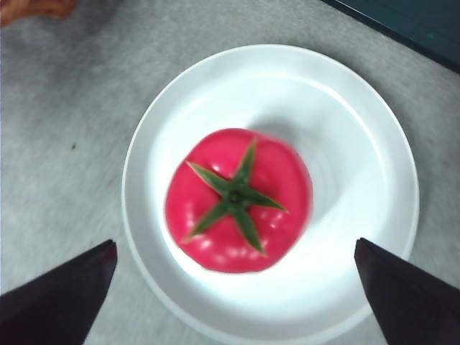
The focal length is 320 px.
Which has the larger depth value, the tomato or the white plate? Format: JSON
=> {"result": "white plate"}
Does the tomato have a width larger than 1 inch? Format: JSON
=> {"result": true}
